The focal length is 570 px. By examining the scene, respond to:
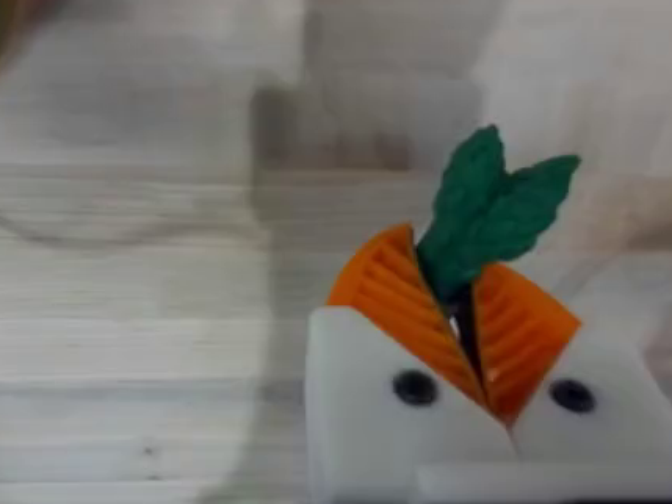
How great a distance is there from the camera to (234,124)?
0.28 metres

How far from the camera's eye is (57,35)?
248mm

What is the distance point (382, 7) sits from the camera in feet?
0.86

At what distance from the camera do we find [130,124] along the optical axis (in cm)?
26.9

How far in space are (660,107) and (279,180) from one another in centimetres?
19.5

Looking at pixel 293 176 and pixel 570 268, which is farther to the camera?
pixel 570 268

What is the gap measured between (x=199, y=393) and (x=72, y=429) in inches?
3.20

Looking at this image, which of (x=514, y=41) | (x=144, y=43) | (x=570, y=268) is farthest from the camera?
(x=570, y=268)

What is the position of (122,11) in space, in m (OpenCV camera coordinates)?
(-0.094, -0.106, 0.248)

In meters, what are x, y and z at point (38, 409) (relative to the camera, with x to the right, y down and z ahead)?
(-0.177, 0.094, 0.325)

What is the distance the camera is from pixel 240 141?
0.922 ft

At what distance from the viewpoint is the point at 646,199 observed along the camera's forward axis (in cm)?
32.5

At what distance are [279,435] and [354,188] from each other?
0.550 feet

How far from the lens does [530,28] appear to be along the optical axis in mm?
277

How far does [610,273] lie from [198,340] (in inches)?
9.46

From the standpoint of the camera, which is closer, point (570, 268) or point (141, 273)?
point (141, 273)

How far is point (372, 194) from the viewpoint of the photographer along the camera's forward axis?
0.30 meters

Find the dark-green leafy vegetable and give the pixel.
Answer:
(491, 207)
